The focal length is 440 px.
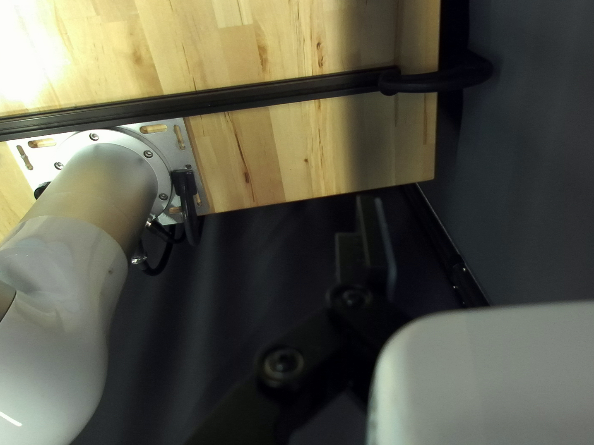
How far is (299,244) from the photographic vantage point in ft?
2.577

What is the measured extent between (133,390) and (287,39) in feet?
1.656

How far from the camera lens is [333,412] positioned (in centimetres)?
55.3

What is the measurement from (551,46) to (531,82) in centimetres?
4.2

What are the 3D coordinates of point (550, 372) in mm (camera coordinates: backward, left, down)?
(-65, -39, 23)

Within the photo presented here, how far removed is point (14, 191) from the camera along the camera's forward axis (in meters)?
0.522

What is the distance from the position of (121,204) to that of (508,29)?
42.4 cm

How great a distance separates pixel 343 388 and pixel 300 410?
1.9 cm

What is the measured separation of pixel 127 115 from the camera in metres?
0.475

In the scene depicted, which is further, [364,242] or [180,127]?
[180,127]

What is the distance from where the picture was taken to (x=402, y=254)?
0.737 m

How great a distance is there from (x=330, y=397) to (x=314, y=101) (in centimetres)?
41.6

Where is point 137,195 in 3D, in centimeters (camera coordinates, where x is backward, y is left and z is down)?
(-43.4, 15.3, -2.6)

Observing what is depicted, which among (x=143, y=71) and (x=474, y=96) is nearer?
(x=143, y=71)

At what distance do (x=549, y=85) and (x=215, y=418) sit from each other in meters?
0.431

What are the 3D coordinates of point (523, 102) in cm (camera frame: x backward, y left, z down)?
(-44.0, -23.5, -12.4)

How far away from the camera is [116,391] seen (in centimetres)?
62.8

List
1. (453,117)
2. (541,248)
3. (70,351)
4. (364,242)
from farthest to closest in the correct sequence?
(453,117)
(541,248)
(70,351)
(364,242)

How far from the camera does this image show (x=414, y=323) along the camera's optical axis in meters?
0.078

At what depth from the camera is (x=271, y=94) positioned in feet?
1.538

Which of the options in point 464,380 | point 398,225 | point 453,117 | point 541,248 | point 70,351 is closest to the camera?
point 464,380

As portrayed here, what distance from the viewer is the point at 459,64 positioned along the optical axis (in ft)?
1.484
